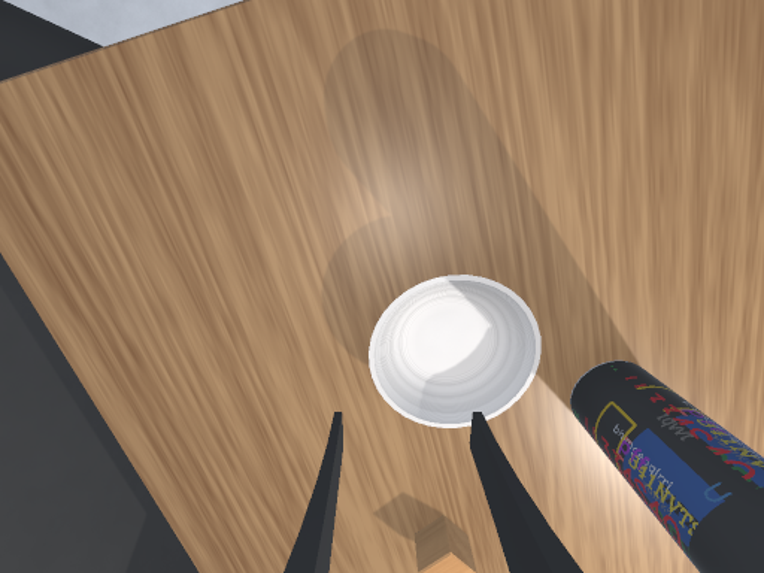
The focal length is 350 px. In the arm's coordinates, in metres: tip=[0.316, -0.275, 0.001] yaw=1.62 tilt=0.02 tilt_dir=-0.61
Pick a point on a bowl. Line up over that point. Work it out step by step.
Bowl: pixel (454, 351)
Where the gripper would land: (395, 314)
Error right in the picture ≈ 0.039 m
Error up in the picture ≈ -0.029 m
Picture right, in the arm's axes = (cos(yaw), sin(yaw)) = (cos(1.62), sin(1.62)) = (-0.049, 0.999)
Picture up, in the arm's axes = (-sin(yaw), cos(yaw)) = (-0.999, -0.049)
Move = error right · picture right + error up · picture up = 0.039 · (-0.049, 0.999) + (-0.029) · (-0.999, -0.049) = (0.027, 0.040) m
Target = tip + move = (0.316, -0.275) + (0.027, 0.040) = (0.343, -0.235) m
Length of the move = √(0.027² + 0.040²) = 0.048 m
Lined up already (within 0.02 m)? 0.048 ≥ 0.02, so no
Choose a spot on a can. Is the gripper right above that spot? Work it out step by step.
Can: pixel (678, 464)
Where the gripper would land: (395, 314)
Error right in the picture ≈ 0.124 m
Error up in the picture ≈ -0.044 m
Picture right, in the arm's axes = (cos(yaw), sin(yaw)) = (cos(1.62), sin(1.62)) = (-0.049, 0.999)
Picture up, in the arm's axes = (-sin(yaw), cos(yaw)) = (-0.999, -0.049)
Move = error right · picture right + error up · picture up = 0.124 · (-0.049, 0.999) + (-0.044) · (-0.999, -0.049) = (0.038, 0.126) m
Target = tip + move = (0.316, -0.275) + (0.038, 0.126) = (0.354, -0.149) m
Length of the move = √(0.038² + 0.126²) = 0.132 m
Lined up (within 0.02 m)? 0.132 ≥ 0.02, so no
